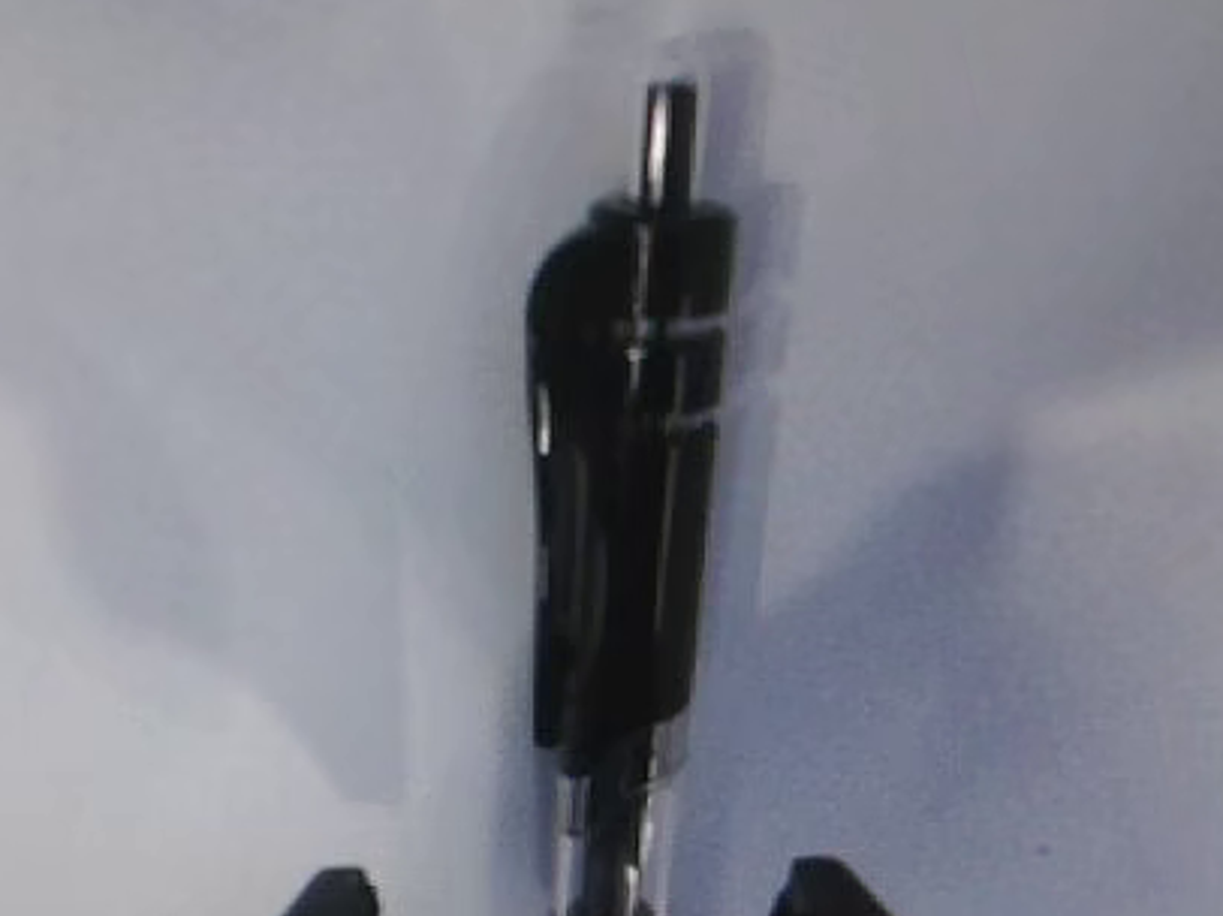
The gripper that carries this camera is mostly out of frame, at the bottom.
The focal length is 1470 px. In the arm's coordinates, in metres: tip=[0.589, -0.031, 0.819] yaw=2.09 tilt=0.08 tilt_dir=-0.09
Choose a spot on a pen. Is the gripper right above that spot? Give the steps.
Pen: pixel (622, 625)
Spot straight below the gripper: (571, 819)
Offset right in the picture ~ 0.004 m
Offset up in the picture ~ 0.019 m
Picture right, in the arm's axes = (cos(yaw), sin(yaw)) = (cos(2.09), sin(2.09)) = (-0.496, 0.868)
Picture up, in the arm's axes = (-sin(yaw), cos(yaw)) = (-0.868, -0.496)
Move = offset right * picture right + offset up * picture up = 0.004 * (-0.496, 0.868) + 0.019 * (-0.868, -0.496) = (-0.018, -0.006) m
New position = tip + move = (0.589, -0.031) + (-0.018, -0.006) = (0.571, -0.037) m
Distance to move = sqrt((-0.018)**2 + (-0.006)**2) = 0.019 m
Lined up (within 0.02 m)? 0.019 < 0.02, so yes
